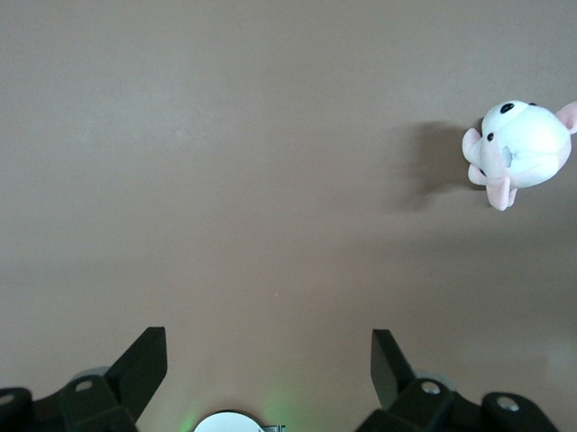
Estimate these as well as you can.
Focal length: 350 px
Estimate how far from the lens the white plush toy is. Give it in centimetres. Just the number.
42.4
